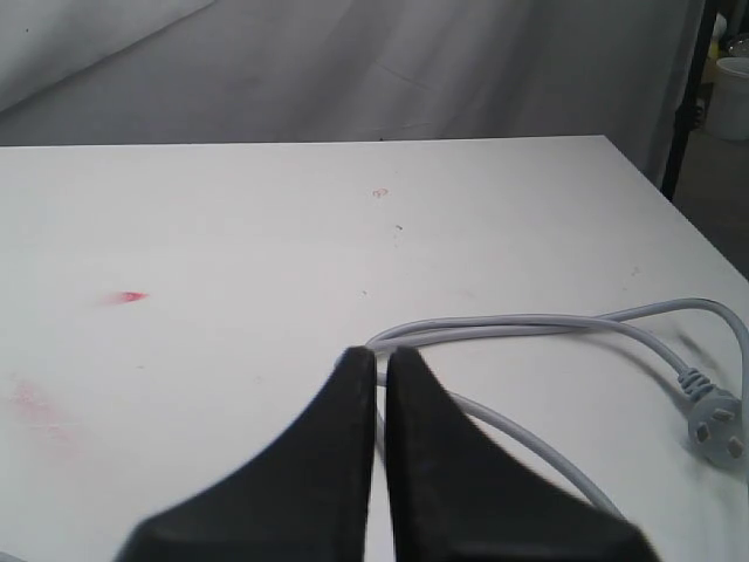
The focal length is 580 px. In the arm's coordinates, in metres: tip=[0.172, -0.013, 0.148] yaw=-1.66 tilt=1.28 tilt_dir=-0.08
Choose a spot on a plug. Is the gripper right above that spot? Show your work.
Plug: pixel (717, 427)
Spot straight below the gripper: below the image
Offset right in the image ≈ 0.181 m
Offset up in the image ≈ 0.116 m
Image right, in the arm's axes = (cos(yaw), sin(yaw)) = (cos(-1.66), sin(-1.66)) = (-0.089, -0.996)
Image up, in the arm's axes = (-sin(yaw), cos(yaw)) = (0.996, -0.089)
Move = offset right × image right + offset up × image up = 0.181 × (-0.089, -0.996) + 0.116 × (0.996, -0.089) = (0.099, -0.191) m
New position = tip + move = (0.172, -0.013) + (0.099, -0.191) = (0.271, -0.204) m
Length of the move = √(0.099² + (-0.191)²) = 0.215 m
Lined up (within 0.02 m)? 0.215 ≥ 0.02, so no
